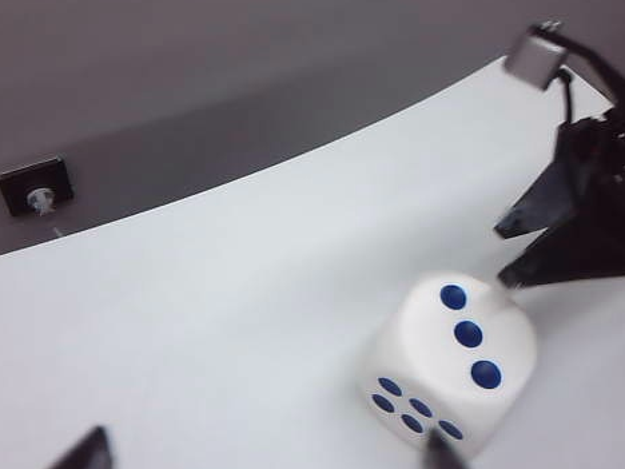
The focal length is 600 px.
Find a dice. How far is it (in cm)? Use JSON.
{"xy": [453, 358], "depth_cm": 32.7}
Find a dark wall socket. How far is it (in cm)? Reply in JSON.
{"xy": [36, 190], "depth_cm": 83.5}
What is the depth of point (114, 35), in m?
0.73
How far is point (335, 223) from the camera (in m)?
0.48
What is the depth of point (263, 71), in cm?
90.4
